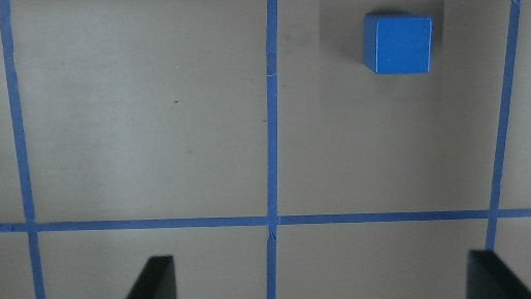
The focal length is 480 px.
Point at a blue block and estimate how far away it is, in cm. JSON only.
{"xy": [398, 39], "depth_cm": 41.5}
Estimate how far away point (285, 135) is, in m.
0.481
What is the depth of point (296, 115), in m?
0.477
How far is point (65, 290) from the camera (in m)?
0.502
